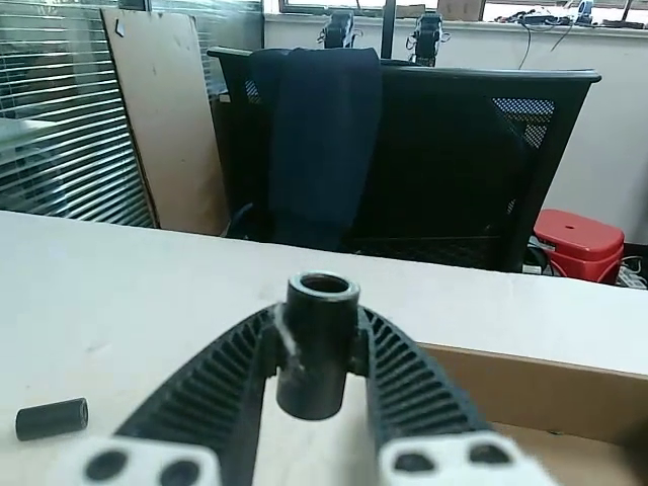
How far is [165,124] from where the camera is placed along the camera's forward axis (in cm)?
134.1

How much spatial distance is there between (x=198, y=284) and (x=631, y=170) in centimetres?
224.8

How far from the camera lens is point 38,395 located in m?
0.303

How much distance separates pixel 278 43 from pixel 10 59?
1224 mm

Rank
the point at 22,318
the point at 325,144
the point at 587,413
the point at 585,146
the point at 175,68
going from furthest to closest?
the point at 585,146
the point at 175,68
the point at 325,144
the point at 22,318
the point at 587,413

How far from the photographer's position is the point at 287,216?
0.555 metres

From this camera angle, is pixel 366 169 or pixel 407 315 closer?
pixel 407 315

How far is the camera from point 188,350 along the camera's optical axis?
1.153 ft

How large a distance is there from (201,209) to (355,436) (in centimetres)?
146.5

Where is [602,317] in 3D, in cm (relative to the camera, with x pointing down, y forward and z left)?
(6.7, 41.6, -24.5)

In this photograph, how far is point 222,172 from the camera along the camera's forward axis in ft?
5.847

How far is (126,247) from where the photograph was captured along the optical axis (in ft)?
1.658

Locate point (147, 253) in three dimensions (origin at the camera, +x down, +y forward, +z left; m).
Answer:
(0.011, 0.494, 0.201)

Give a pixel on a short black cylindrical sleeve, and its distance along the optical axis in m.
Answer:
(319, 350), 0.125 m

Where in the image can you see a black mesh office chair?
(425, 161)

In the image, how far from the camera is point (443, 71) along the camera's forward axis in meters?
0.516

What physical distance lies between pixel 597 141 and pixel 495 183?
1709 mm

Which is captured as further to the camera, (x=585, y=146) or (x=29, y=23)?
(x=585, y=146)

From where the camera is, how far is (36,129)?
0.927 meters
